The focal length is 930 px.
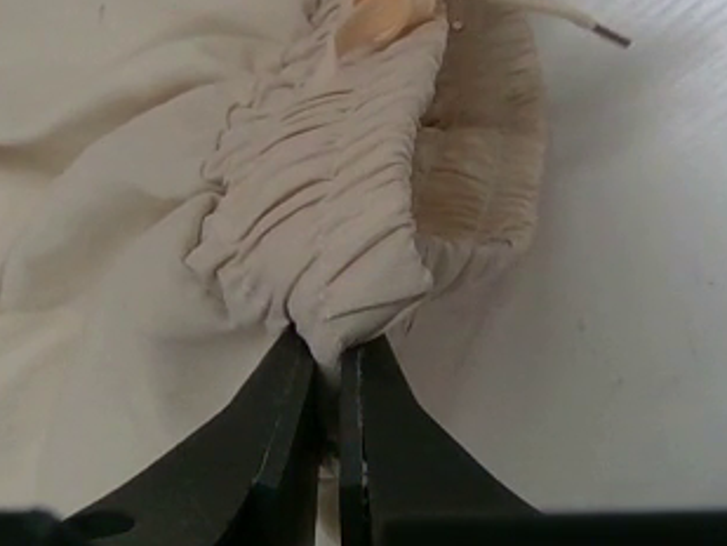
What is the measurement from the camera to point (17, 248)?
0.378 metres

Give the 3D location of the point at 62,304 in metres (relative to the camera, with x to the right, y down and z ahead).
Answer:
(-0.127, 0.013, 0.392)

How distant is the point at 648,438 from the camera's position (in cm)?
32.8

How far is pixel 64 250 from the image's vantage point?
0.362 m

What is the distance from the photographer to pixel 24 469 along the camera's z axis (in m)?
0.413

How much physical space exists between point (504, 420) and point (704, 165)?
11.7cm

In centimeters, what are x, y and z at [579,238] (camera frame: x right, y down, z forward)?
(7.8, -1.3, 33.4)

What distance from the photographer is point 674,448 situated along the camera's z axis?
32.4 centimetres

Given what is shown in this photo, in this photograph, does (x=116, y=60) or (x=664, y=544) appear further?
(x=116, y=60)

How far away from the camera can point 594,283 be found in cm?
33.2

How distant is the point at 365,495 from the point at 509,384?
0.899 feet

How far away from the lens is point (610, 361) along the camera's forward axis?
332 millimetres

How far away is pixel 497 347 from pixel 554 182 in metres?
0.065

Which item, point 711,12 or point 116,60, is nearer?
point 711,12

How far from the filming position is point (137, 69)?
338 mm

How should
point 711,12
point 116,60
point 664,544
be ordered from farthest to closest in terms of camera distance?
point 116,60
point 711,12
point 664,544

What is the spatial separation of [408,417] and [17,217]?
32.7cm

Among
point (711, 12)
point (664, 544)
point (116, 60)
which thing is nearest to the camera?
point (664, 544)

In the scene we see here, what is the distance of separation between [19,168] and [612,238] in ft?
0.799

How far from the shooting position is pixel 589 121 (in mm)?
328

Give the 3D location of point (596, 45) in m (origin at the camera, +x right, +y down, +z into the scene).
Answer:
(0.082, -0.081, 0.325)

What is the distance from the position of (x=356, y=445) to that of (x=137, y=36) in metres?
0.281
